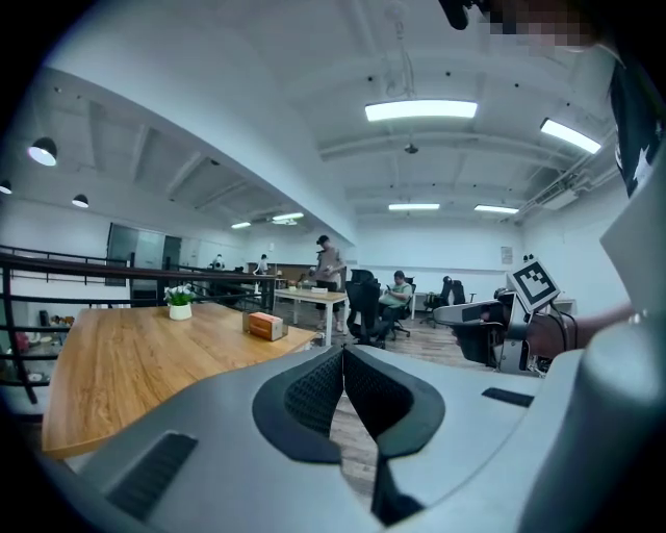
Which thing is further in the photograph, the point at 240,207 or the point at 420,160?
the point at 240,207

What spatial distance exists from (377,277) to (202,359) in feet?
16.093

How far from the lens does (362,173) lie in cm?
341.9

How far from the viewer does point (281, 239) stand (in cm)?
607.0

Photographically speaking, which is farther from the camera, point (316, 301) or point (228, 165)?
point (316, 301)

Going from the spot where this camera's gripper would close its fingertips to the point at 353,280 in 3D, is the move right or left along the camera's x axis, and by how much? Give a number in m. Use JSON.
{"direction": "right", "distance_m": 0.182}

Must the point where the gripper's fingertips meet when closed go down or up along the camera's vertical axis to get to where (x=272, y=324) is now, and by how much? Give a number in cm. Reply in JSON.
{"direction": "down", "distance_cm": 19.5}

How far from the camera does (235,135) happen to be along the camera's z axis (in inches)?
47.28

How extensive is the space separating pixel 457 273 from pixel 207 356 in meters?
5.580

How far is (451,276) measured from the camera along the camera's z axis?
4252 mm

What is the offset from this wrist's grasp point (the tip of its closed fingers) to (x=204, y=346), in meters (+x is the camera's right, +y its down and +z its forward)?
(-0.526, 0.254, 0.357)

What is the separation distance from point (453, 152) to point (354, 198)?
2.627m

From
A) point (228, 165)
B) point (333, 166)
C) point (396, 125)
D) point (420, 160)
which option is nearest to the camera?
point (228, 165)

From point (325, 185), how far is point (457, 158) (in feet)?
9.323

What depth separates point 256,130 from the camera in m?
1.424

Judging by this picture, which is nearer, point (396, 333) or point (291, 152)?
point (291, 152)

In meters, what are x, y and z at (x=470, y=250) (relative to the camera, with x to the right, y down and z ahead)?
(4.112, -0.514, 4.062)

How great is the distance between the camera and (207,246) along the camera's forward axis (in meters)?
5.496

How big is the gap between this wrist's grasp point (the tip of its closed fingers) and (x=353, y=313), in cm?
193.8

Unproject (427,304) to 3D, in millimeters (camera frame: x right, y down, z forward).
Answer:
(2059, 873, 3342)

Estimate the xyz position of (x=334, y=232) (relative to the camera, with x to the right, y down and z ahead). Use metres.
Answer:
(-0.092, -0.864, 3.928)

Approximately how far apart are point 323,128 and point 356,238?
3.482 m

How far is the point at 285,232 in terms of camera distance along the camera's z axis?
19.817 feet

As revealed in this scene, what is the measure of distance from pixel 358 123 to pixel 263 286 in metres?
3.053

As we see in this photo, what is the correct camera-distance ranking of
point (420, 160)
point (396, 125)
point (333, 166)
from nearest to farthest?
1. point (396, 125)
2. point (420, 160)
3. point (333, 166)

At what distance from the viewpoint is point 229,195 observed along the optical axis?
4.251m

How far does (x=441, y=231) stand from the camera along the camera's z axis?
14.411 feet
